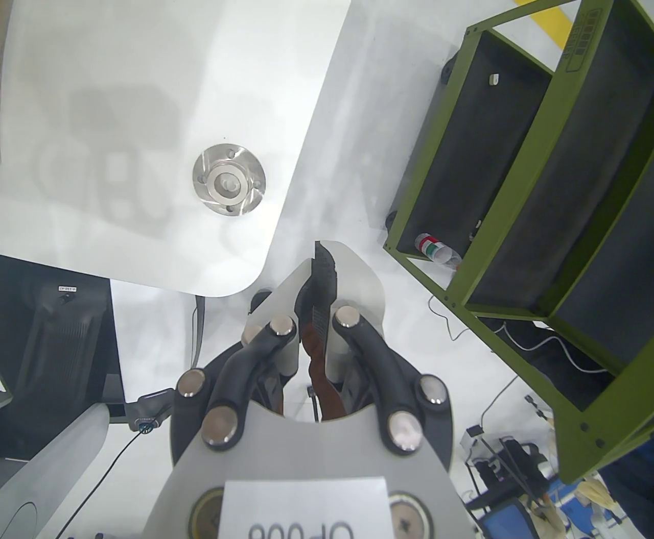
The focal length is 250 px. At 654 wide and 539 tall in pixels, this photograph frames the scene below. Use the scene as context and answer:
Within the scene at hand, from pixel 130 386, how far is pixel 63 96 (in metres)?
0.790

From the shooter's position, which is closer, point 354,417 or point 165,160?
point 354,417

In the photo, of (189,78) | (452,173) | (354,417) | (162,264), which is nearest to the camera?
(354,417)

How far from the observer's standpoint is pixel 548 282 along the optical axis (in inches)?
25.11

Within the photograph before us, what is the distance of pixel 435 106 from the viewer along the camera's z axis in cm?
77.0

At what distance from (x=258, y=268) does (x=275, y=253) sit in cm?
65.4

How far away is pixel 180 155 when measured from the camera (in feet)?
0.606

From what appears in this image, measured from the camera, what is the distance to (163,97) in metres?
0.166

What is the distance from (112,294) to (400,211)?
0.824 metres

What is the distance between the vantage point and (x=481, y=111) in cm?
68.5

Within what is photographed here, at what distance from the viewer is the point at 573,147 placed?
45.2 centimetres

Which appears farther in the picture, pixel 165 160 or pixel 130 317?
pixel 130 317

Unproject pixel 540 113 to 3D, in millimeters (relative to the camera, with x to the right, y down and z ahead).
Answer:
(413, -277, 415)

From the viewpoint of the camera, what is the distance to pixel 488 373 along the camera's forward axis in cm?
156.9

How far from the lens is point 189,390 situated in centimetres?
6.8

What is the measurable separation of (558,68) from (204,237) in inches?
25.57

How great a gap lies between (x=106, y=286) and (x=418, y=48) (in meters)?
1.083

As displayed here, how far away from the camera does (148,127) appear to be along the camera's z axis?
0.173 metres

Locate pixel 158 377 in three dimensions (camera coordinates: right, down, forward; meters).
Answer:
(-0.466, 0.338, 0.698)

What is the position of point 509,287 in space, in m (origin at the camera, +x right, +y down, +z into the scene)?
(0.487, 0.064, 0.600)

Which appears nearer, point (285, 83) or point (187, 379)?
point (187, 379)

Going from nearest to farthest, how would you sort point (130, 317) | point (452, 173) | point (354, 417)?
point (354, 417)
point (130, 317)
point (452, 173)

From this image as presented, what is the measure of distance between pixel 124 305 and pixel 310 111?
2.146ft
